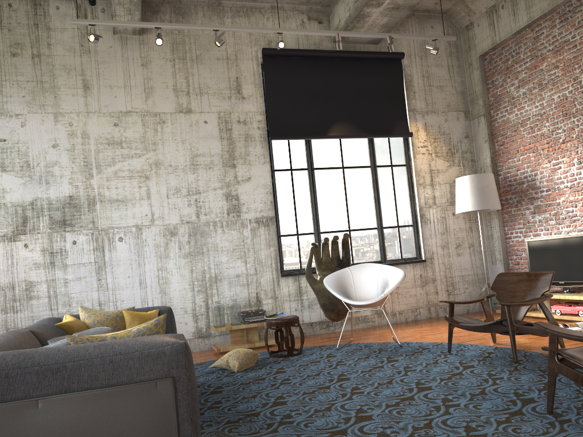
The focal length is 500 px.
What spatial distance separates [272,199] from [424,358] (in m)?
3.52

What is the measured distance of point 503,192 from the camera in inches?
332

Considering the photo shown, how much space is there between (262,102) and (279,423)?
17.9 feet

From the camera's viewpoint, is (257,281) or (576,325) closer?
(576,325)

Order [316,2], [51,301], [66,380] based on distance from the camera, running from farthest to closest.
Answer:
[316,2], [51,301], [66,380]

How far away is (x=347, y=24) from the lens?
7.70 metres

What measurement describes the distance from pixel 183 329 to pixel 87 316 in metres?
2.80

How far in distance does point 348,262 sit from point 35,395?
18.7 feet

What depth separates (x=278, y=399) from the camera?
4.24 meters

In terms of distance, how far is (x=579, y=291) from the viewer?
7.07 meters

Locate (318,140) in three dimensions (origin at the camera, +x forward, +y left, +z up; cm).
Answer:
(819, -44, 153)

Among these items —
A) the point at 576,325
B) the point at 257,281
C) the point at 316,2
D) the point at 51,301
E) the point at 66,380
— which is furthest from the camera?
the point at 316,2

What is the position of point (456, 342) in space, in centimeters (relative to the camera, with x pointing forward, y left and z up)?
(600, -196, -129)

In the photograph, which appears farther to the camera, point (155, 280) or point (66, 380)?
point (155, 280)

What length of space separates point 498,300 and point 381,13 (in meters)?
4.50

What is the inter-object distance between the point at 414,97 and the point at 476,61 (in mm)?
1260

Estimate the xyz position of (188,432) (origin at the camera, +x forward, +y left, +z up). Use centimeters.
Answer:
(231, 47, -90)

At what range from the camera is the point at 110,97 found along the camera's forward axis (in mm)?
7210

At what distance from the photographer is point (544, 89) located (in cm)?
747

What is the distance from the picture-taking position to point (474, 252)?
8.74 meters

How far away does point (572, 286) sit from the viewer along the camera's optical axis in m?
6.88

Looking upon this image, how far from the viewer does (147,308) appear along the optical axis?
4838 millimetres
